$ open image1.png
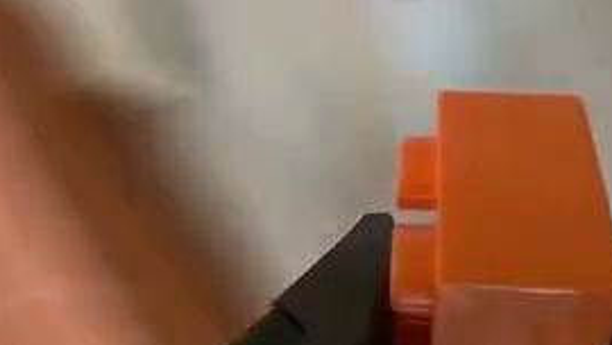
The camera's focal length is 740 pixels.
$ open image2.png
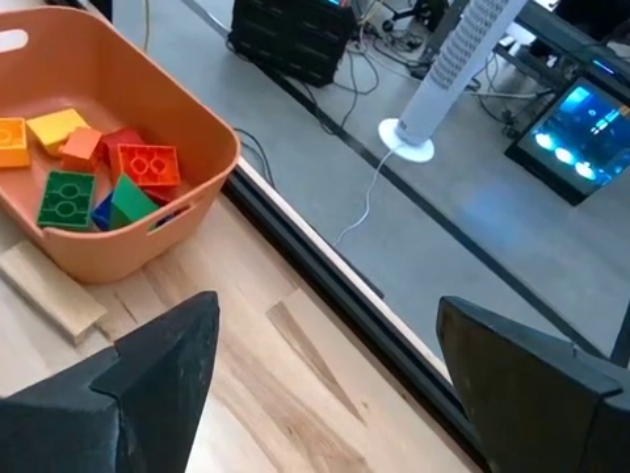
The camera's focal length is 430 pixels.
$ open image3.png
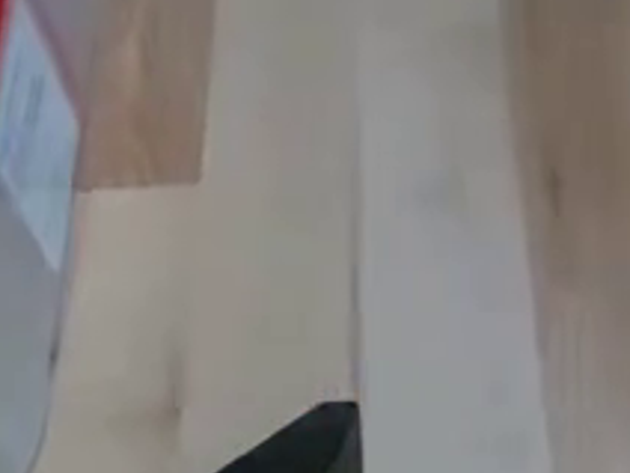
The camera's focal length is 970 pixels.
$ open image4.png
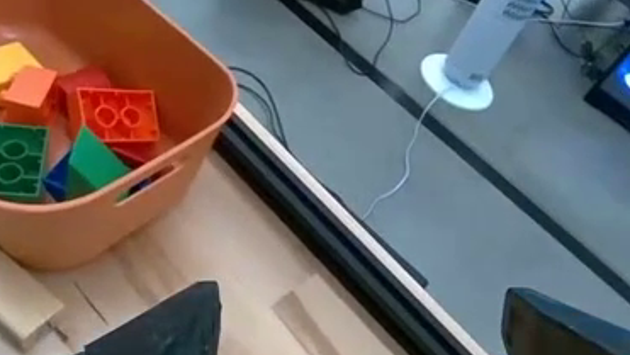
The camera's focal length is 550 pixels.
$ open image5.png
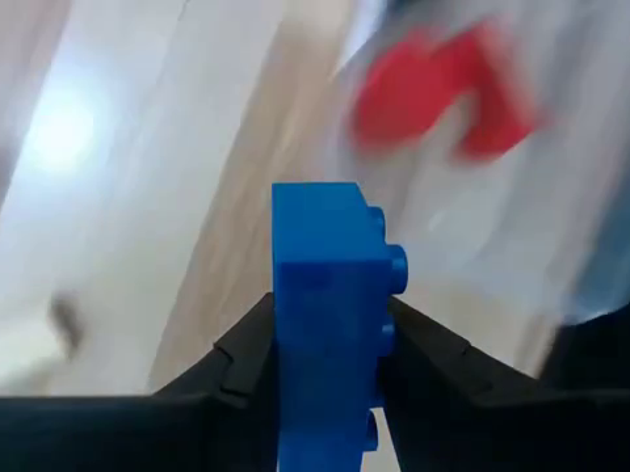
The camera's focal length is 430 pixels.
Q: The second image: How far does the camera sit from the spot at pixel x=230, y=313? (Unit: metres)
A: 0.310 metres
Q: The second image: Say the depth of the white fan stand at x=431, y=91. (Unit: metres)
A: 1.884 metres
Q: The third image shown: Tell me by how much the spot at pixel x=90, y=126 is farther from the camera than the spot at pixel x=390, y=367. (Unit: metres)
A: 0.053 metres
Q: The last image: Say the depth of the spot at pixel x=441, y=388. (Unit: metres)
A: 0.065 metres
